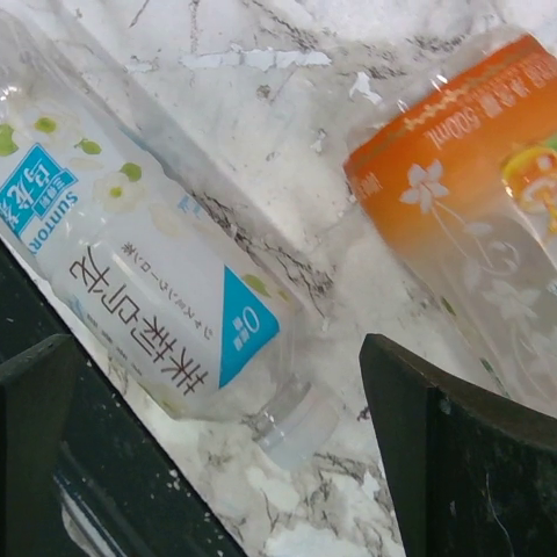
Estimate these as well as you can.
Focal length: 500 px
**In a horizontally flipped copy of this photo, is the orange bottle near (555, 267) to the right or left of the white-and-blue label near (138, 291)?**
left

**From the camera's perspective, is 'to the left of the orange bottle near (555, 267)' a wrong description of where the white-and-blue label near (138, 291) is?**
no

